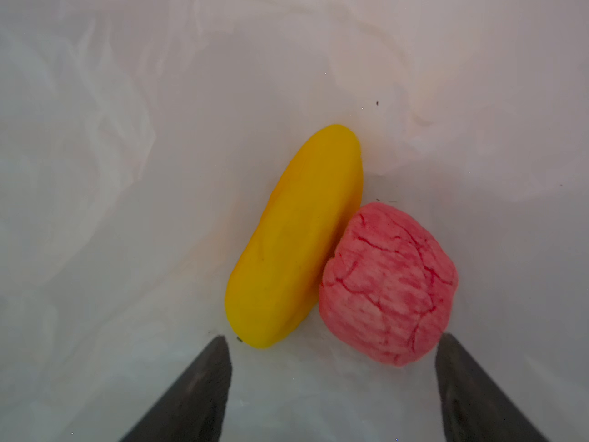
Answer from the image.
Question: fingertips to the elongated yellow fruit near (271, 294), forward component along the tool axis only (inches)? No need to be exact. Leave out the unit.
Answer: 2

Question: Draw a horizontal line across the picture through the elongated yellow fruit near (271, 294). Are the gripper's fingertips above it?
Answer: no

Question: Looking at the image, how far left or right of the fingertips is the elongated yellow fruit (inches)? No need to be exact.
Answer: left 1

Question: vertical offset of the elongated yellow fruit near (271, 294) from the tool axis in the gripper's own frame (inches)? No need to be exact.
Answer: down 1

